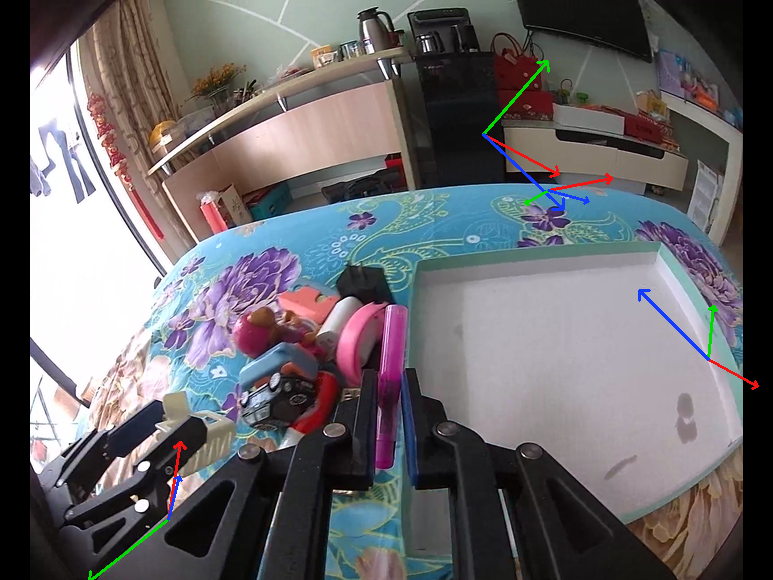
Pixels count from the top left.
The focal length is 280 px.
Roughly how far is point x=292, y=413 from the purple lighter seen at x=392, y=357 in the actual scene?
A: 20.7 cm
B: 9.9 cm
B
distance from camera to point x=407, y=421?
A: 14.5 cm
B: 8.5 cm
B
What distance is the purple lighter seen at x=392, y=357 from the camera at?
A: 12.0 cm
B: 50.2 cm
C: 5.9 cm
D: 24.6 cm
A
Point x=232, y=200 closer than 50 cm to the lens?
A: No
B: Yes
A
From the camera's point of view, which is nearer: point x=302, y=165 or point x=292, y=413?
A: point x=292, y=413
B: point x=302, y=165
A
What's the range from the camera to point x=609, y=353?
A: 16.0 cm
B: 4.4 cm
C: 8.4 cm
A
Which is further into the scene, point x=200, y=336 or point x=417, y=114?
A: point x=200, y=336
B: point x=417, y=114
B
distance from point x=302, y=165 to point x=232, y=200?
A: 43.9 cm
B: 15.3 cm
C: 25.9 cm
A
